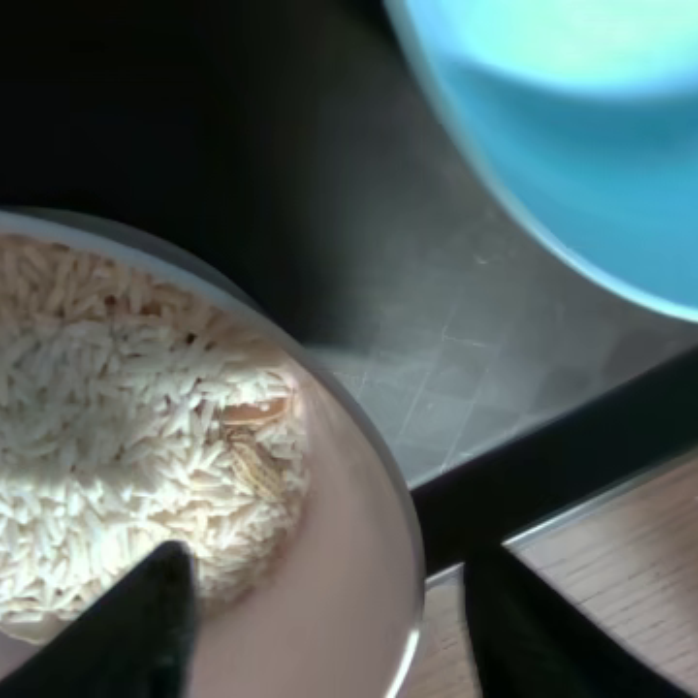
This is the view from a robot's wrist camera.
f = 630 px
in-plane offset from the tool axis to the rice at <14, 379> (centimetres; count right and down as positive): [-5.1, -2.2]
axial distance tip to the rice at <14, 379> (centimetres): 2.2
